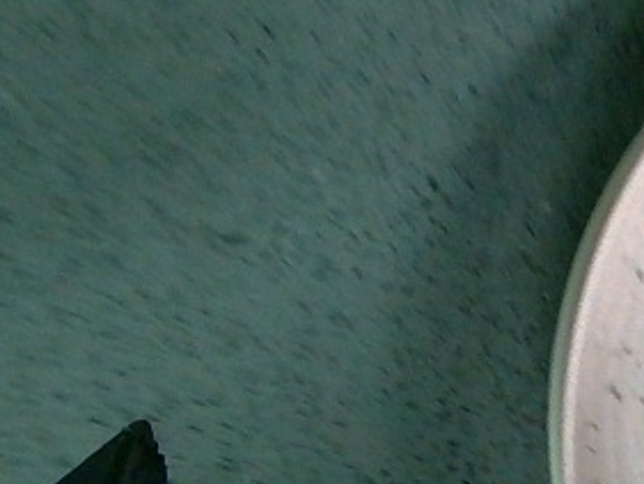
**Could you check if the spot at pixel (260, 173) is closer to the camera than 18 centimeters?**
No.

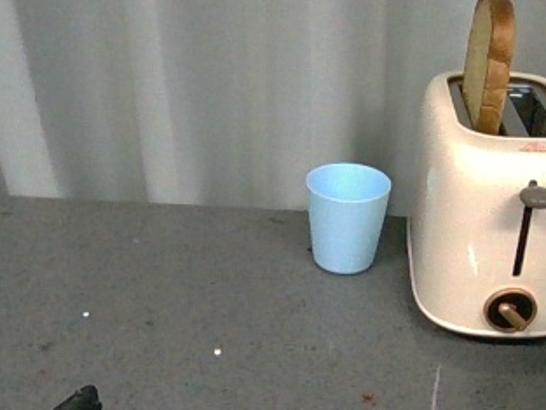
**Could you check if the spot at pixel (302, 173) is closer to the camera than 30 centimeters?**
No.

